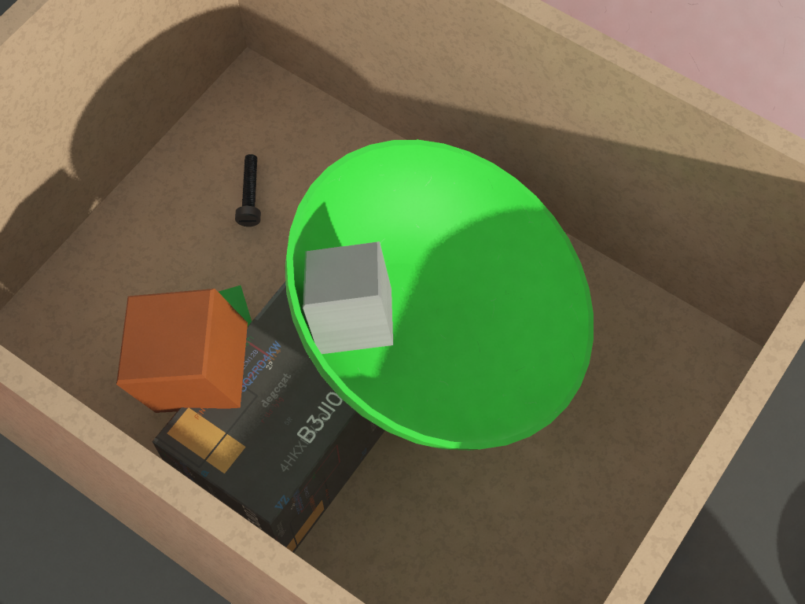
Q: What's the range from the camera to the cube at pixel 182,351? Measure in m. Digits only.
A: 0.570
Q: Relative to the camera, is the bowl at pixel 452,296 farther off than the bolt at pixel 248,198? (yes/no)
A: No
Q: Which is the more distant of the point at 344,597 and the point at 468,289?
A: point at 468,289
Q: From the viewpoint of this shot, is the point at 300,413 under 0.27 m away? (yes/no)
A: No
